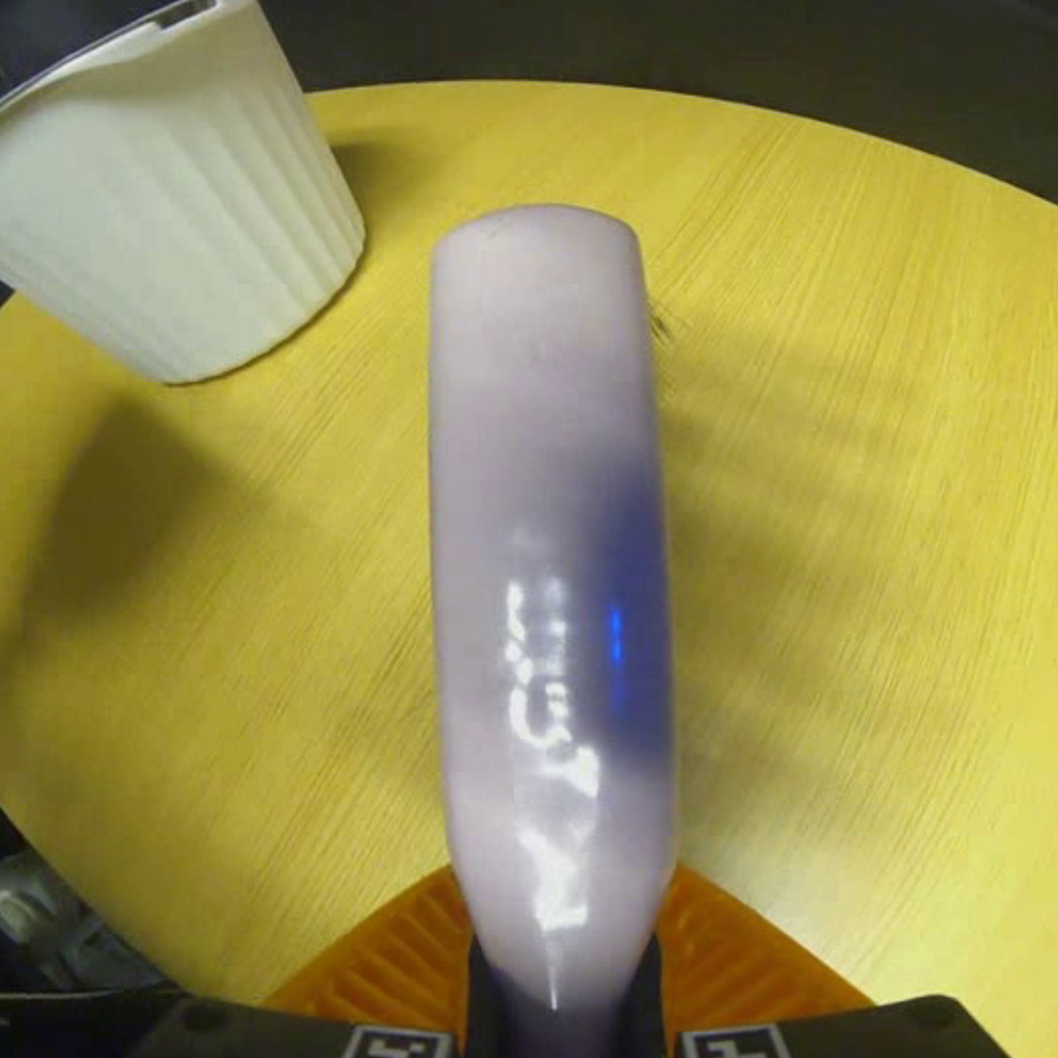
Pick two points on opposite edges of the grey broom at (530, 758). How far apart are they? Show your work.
True size ≈ 3.5 cm
Opposite edges: (441, 762), (675, 753)
Size in the image = sqrt((675 - 441)^2 + (762 - 753)^2) = 234 px
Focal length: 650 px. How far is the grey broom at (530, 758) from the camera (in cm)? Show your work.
Distance from the camera = focal length * true size / size in the image = 650 * 3.5 / 234 = 9.7 cm
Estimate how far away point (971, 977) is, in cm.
16.3
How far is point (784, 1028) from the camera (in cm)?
6.4
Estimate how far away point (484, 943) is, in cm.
9.4
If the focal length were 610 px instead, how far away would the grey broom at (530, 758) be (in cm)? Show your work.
Distance from the camera = focal length * true size / size in the image = 610 * 3.5 / 234 = 9.1 cm
